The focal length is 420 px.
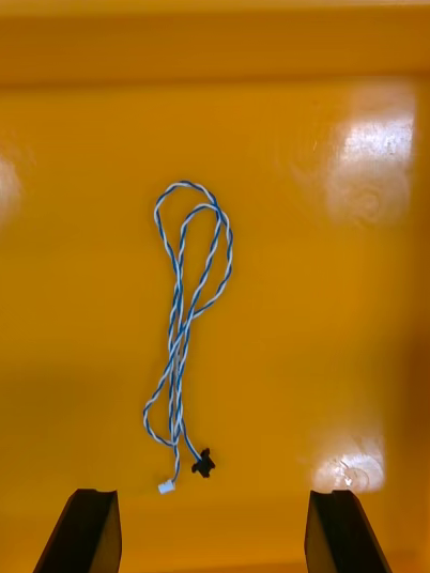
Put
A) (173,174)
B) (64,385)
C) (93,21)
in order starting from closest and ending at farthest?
(93,21) < (173,174) < (64,385)

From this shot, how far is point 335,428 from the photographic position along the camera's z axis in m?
0.229

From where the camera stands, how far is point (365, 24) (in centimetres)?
14.0

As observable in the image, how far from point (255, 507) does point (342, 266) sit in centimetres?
14.5

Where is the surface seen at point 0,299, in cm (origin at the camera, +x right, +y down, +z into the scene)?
(-10.3, 0.6, 20.2)

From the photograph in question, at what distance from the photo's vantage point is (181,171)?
7.61 inches

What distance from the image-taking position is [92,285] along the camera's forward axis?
8.00 inches

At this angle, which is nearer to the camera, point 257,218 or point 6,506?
point 257,218

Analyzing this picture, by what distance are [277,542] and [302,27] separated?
26.0 cm

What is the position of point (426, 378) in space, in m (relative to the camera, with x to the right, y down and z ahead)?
(0.114, 0.050, 0.225)

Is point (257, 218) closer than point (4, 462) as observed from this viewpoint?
Yes

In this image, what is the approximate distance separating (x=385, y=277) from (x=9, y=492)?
231 millimetres

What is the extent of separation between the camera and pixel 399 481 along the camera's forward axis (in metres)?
0.240

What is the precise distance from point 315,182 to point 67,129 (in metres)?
0.114

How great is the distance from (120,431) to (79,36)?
0.588ft

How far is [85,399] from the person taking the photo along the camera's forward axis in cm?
21.7

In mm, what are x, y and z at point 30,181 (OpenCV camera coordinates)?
(-83, -47, 191)

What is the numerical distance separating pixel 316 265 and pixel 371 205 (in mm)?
38

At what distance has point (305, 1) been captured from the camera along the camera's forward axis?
126mm

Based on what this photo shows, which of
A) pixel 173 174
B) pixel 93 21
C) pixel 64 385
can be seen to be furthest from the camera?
pixel 64 385

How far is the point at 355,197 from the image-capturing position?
201mm

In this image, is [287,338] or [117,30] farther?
[287,338]

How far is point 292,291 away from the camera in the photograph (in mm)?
209
